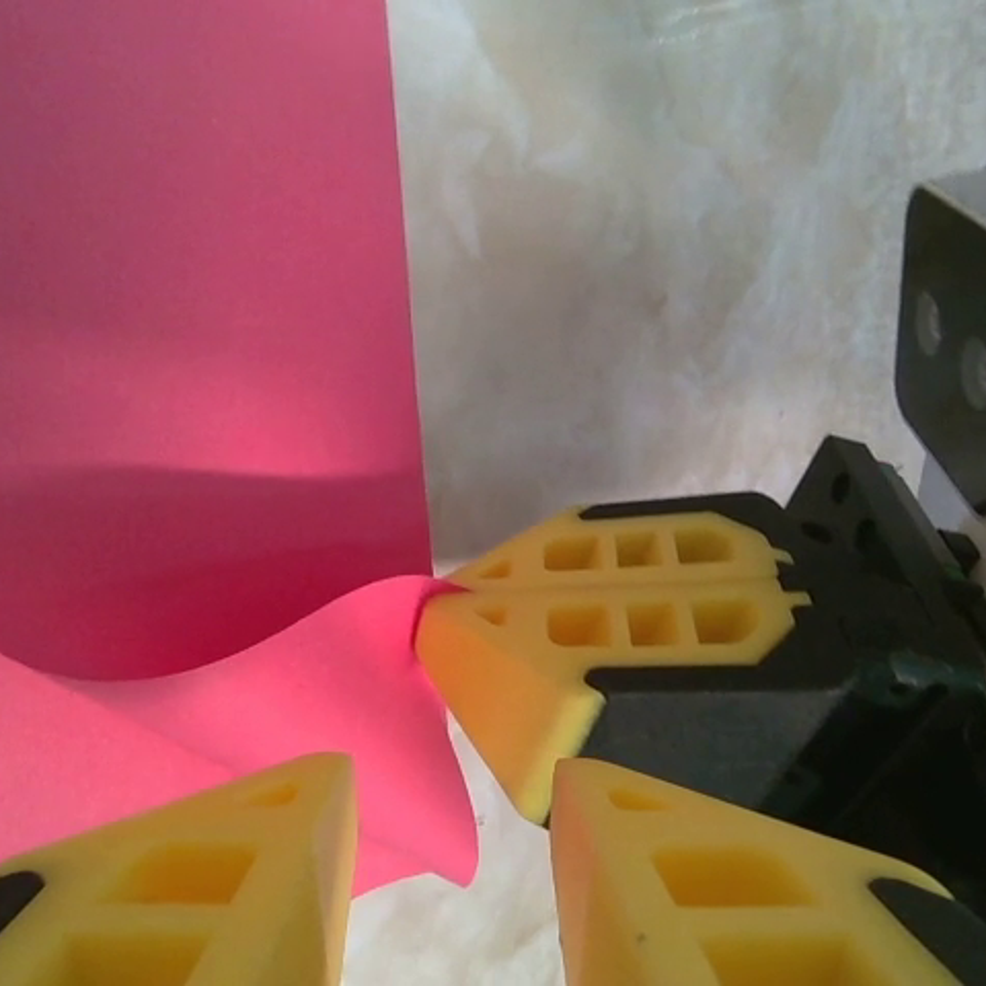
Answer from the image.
1. Measure how far the pink paper seen at x=107, y=266 is from the gripper's fingertips. No need to be exact.
88 mm
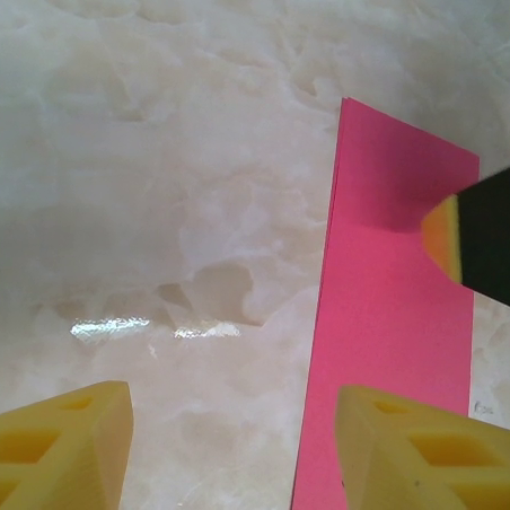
2. Measure how far the pink paper seen at x=394, y=318 is from the gripper's fingertips. No need to be exact.
142 mm
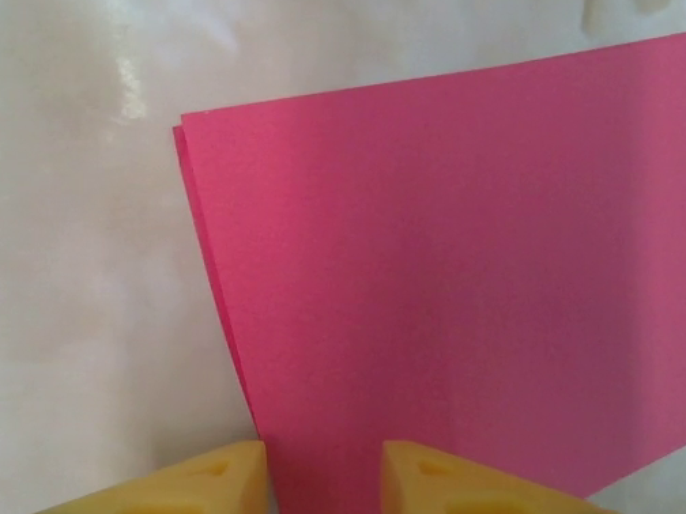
3. Measure how far the pink paper seen at x=493, y=267 is from the gripper's fingertips. No need to be exact.
51 mm
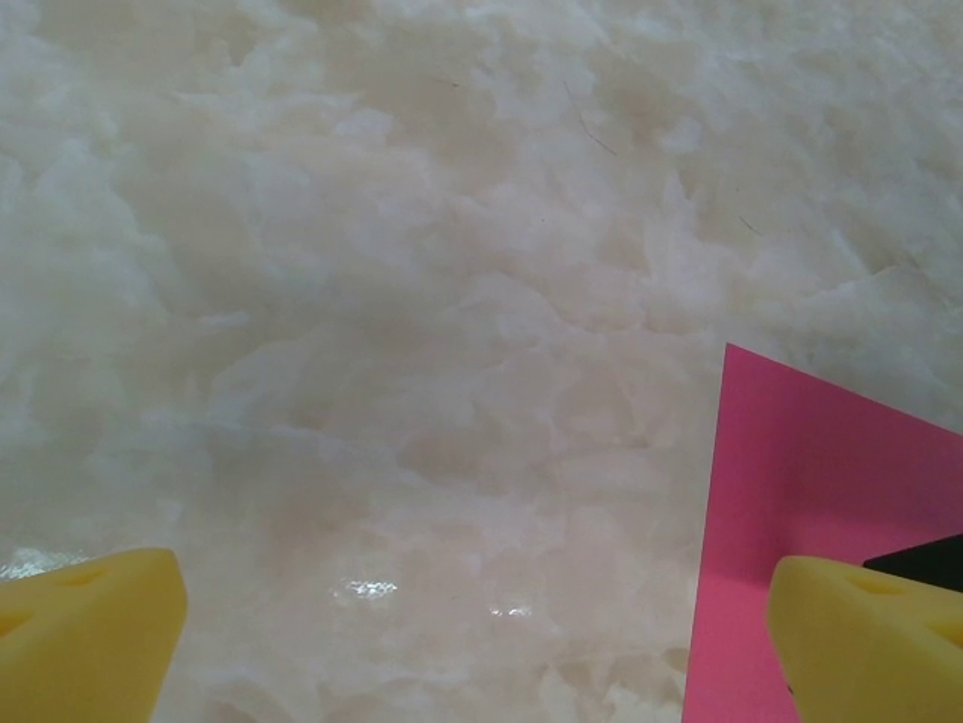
4. Measure how far the pink paper seen at x=828, y=473 is from the gripper's fingertips. No need to be exact.
187 mm
